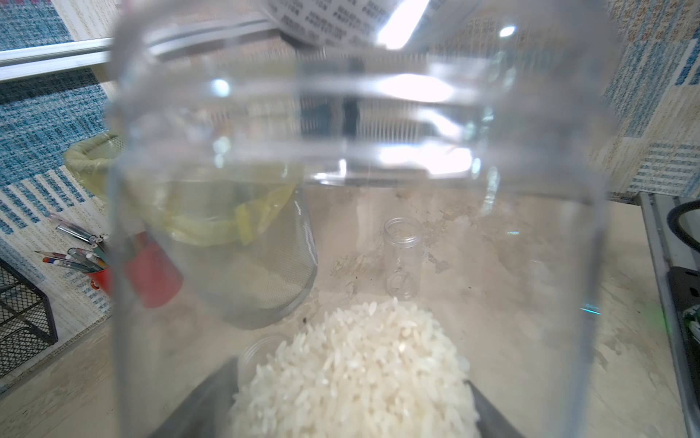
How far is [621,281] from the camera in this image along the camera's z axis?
0.369 metres

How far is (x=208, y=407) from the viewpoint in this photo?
0.234 feet

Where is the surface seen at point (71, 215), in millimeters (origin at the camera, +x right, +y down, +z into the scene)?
(-468, 6, 430)

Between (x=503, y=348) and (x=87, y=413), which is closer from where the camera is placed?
(x=503, y=348)

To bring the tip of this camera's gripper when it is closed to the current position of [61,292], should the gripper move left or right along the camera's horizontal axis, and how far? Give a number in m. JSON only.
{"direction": "left", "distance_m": 0.491}

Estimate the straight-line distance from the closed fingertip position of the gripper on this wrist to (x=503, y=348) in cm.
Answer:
29.4

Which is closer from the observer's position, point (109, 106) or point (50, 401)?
point (50, 401)

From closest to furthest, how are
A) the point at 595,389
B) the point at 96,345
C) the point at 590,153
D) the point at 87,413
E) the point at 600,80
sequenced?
the point at 595,389, the point at 87,413, the point at 96,345, the point at 600,80, the point at 590,153

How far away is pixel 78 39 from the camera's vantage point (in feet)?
1.262

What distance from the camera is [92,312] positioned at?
0.462 metres

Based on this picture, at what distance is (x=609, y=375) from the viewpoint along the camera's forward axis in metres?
0.279

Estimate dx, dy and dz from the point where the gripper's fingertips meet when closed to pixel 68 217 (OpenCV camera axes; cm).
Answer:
(-47.1, -4.2, 33.2)

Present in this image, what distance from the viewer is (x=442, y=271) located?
36.9cm

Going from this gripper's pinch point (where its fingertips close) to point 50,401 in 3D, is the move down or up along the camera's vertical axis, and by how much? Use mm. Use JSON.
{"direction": "down", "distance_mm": 208}

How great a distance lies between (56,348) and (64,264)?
13.5 centimetres

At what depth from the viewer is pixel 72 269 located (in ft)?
1.428

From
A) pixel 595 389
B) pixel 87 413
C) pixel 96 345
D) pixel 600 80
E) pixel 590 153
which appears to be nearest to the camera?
pixel 595 389

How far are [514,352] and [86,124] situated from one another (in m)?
0.714

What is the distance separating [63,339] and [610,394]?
2.610 ft

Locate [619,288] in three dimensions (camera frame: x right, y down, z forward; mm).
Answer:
(413, 105, 359)

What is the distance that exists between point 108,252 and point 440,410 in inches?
22.28

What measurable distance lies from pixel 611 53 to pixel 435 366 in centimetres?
68.2

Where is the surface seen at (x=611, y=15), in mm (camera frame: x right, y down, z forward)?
(497, -333, 445)

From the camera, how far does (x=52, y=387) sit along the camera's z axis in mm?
371

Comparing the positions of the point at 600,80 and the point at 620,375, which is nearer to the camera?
the point at 620,375

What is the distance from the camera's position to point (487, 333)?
305 millimetres
